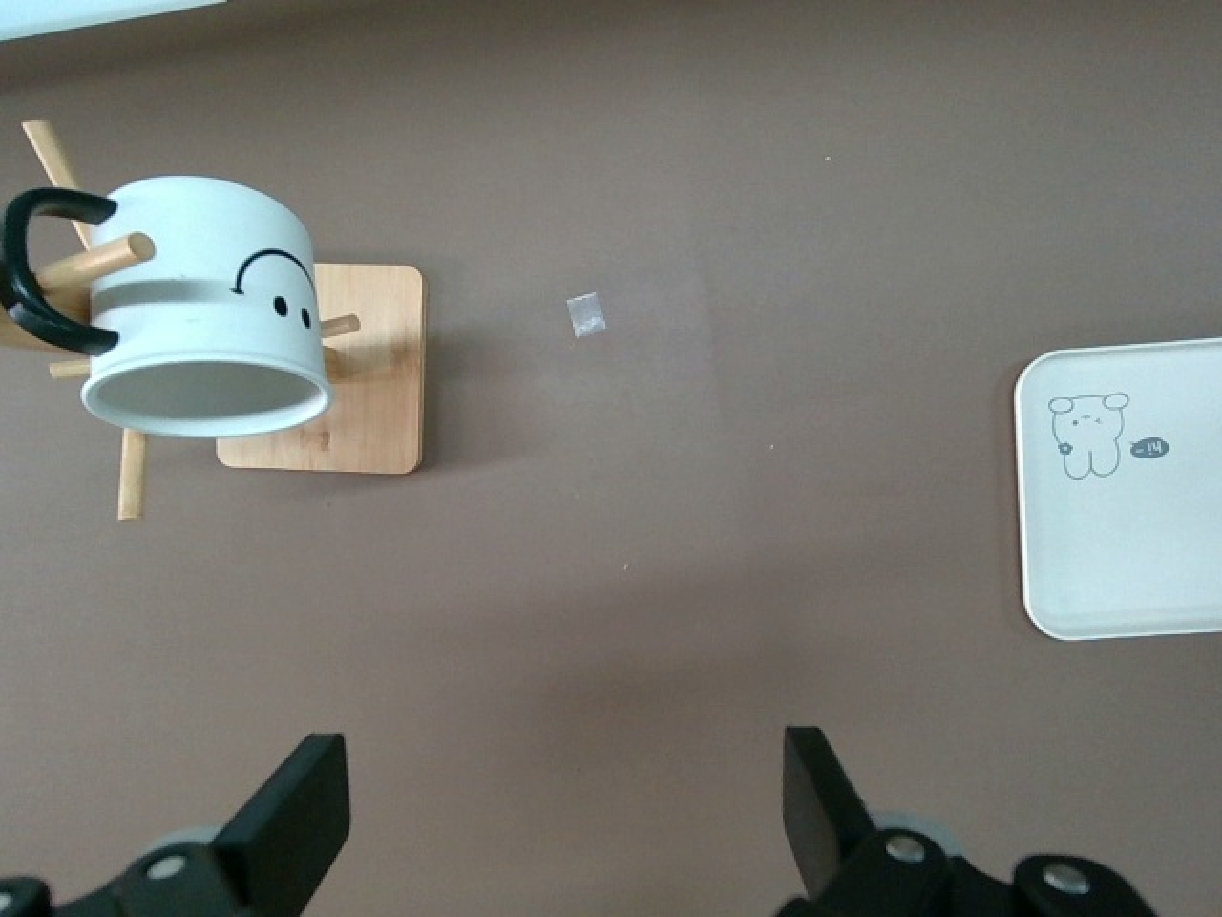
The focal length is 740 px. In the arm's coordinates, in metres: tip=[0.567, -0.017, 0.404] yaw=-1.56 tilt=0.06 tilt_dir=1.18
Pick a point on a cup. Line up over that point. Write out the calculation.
Cup: pixel (201, 342)
Where the gripper would land: (633, 512)
Gap right in the picture ≈ -0.156 m
Gap up in the picture ≈ 0.105 m
Picture right, in the arm's axes = (cos(yaw), sin(yaw)) = (cos(-1.56), sin(-1.56)) = (0.011, -1.000)
Picture up, in the arm's axes = (-sin(yaw), cos(yaw)) = (1.000, 0.011)
Move = gap right × picture right + gap up × picture up = -0.156 × (0.011, -1.000) + 0.105 × (1.000, 0.011) = (0.103, 0.157) m
New position = tip + move = (0.567, -0.017) + (0.103, 0.157) = (0.670, 0.140) m
Distance to move = √(0.103² + 0.157²) = 0.188 m
Already lined up (within 0.02 m)? 0.188 ≥ 0.02, so no
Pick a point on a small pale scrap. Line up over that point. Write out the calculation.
Small pale scrap: pixel (583, 306)
Where the gripper would land: (633, 512)
Gap right in the picture ≈ -0.036 m
Gap up in the picture ≈ 0.159 m
Picture right, in the arm's axes = (cos(yaw), sin(yaw)) = (cos(-1.56), sin(-1.56)) = (0.011, -1.000)
Picture up, in the arm's axes = (-sin(yaw), cos(yaw)) = (1.000, 0.011)
Move = gap right × picture right + gap up × picture up = -0.036 × (0.011, -1.000) + 0.159 × (1.000, 0.011) = (0.159, 0.038) m
New position = tip + move = (0.567, -0.017) + (0.159, 0.038) = (0.726, 0.021) m
Distance to move = √(0.159² + 0.038²) = 0.163 m
Already lined up (within 0.02 m)? 0.163 ≥ 0.02, so no
